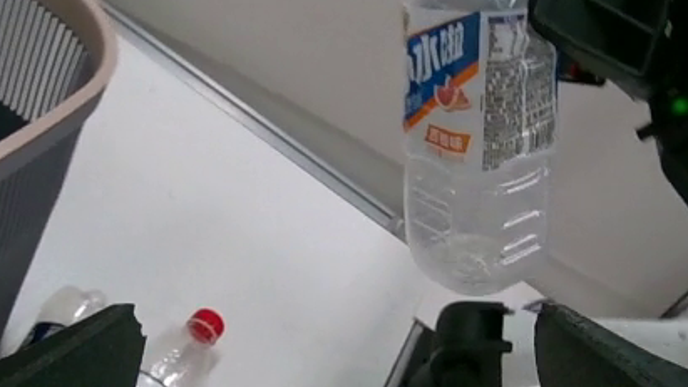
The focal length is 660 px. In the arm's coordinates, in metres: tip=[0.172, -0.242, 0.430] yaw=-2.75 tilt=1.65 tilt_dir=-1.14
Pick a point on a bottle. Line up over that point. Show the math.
Bottle: at (481, 101)
Where the gripper would land: below the picture
Error right in the picture ≈ 0.065 m
Error up in the picture ≈ 0.137 m
Picture right, in the arm's axes = (cos(yaw), sin(yaw)) = (cos(-2.75), sin(-2.75)) = (-0.924, -0.382)
Picture up, in the arm's axes = (-sin(yaw), cos(yaw)) = (0.382, -0.924)
Move = error right × picture right + error up × picture up = 0.065 × (-0.924, -0.382) + 0.137 × (0.382, -0.924) = (-0.008, -0.151) m
Goal = tip + move = (0.172, -0.242) + (-0.008, -0.151) = (0.164, -0.393) m
Length of the move = √((-0.008)² + (-0.151)²) = 0.151 m
Already lined up (within 0.02 m)? 0.151 ≥ 0.02, so no
